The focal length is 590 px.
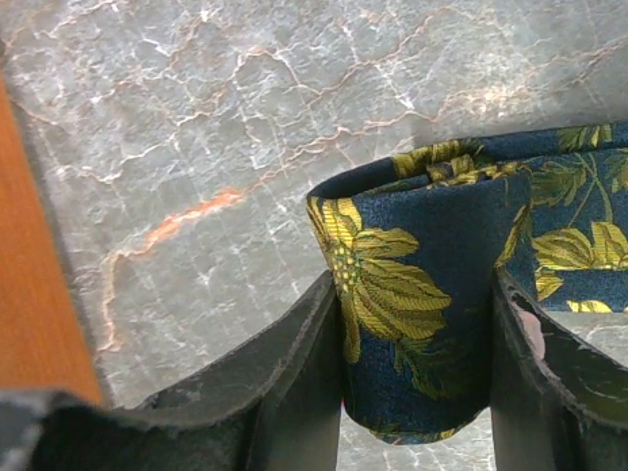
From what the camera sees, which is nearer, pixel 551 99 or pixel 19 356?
pixel 551 99

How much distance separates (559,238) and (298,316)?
0.089 metres

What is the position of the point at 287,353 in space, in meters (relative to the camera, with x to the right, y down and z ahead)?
(-0.004, 0.019, 0.096)

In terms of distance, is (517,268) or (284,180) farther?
(284,180)

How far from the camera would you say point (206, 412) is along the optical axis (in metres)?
0.071

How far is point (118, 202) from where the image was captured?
0.256 metres

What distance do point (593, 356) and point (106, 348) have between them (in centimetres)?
24.3

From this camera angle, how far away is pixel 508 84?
0.166 m

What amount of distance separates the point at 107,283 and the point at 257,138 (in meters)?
0.105

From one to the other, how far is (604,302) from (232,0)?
15.7 centimetres

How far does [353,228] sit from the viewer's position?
0.114m

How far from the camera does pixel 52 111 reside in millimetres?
259

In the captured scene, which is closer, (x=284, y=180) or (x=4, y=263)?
(x=284, y=180)

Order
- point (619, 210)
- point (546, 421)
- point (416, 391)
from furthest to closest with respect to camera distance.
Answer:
1. point (619, 210)
2. point (416, 391)
3. point (546, 421)

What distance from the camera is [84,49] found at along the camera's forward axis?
24.1 centimetres

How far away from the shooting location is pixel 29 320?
0.270 metres

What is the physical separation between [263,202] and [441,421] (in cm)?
12.3

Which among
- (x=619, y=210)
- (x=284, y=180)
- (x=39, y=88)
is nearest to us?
(x=619, y=210)

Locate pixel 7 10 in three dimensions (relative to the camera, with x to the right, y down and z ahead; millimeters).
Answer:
(-120, -90, 255)

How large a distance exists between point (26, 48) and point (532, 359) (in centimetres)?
24.4

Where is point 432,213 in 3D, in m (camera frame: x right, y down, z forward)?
(0.023, -0.004, 0.111)

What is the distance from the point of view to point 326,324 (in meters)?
0.113

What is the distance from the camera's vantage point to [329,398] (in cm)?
11.2
